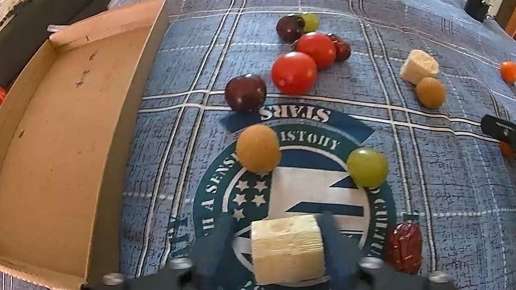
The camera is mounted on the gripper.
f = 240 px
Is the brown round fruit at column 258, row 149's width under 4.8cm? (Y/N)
Y

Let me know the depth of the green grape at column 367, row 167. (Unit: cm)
12.7cm

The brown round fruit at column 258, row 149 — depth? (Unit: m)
0.129m

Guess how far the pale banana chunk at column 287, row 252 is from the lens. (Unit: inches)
3.7in

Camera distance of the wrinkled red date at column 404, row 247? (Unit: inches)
4.0in

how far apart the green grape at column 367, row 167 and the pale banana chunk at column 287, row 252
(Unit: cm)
6.7cm

